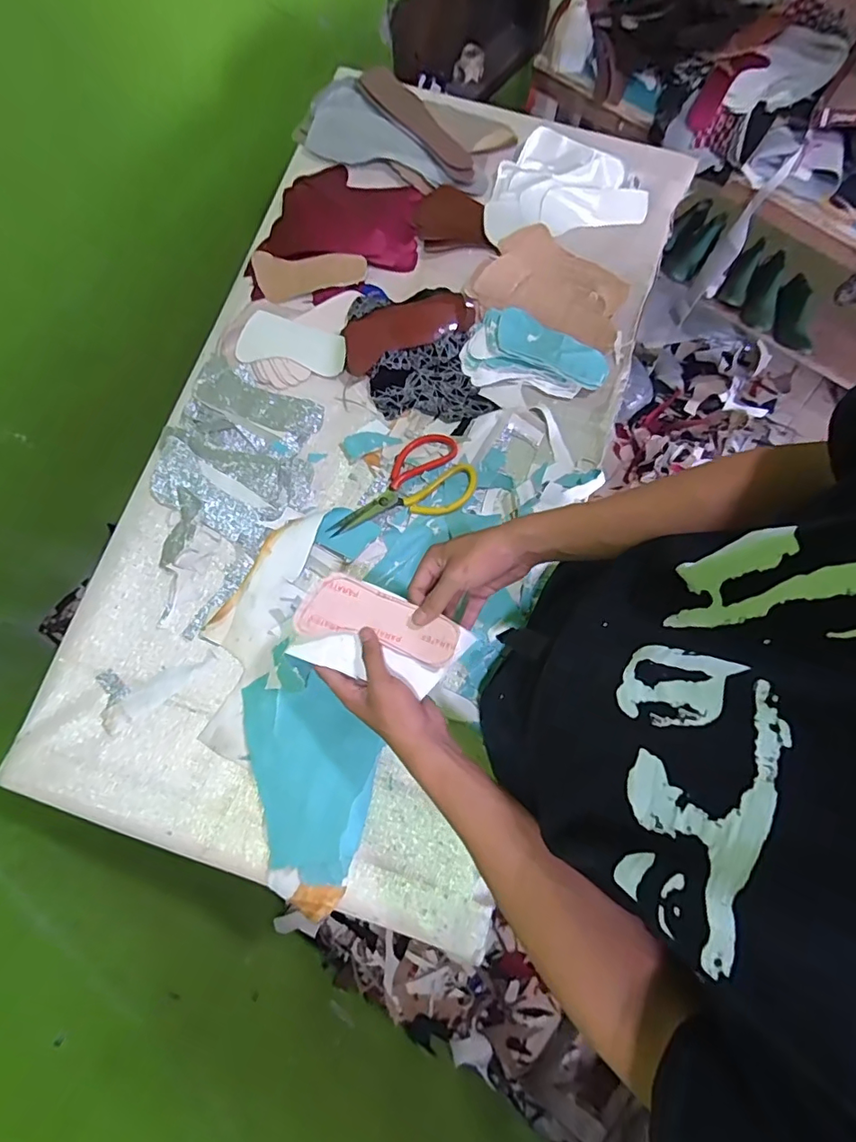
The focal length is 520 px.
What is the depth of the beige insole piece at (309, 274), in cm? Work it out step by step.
Endpoints: (251, 274), (365, 278)
Actual size: about 17.2 cm
Apparent size = sqrt((365 - 251)^2 + (278 - 274)^2) = 114 px
Distance from the camera = focal length * actual size / apparent size = 520 * 17.2 / 114 = 78.5 cm
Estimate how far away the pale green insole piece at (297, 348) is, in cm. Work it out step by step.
Endpoints: (239, 334), (346, 353)
Actual size: about 15.5 cm
Apparent size = sqrt((346 - 239)^2 + (353 - 334)^2) = 109 px
Distance from the camera = focal length * actual size / apparent size = 520 * 15.5 / 109 = 73.9 cm
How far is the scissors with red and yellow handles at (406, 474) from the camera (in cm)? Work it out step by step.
Endpoints: (337, 522), (469, 498)
Actual size: about 18.4 cm
Apparent size = sqrt((469 - 337)^2 + (522 - 498)^2) = 134 px
Distance from the camera = focal length * actual size / apparent size = 520 * 18.4 / 134 = 71.4 cm
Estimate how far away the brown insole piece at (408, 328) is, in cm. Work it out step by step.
Endpoints: (344, 367), (475, 309)
Actual size: about 20.6 cm
Apparent size = sqrt((475 - 344)^2 + (367 - 309)^2) = 143 px
Distance from the camera = focal length * actual size / apparent size = 520 * 20.6 / 143 = 74.9 cm
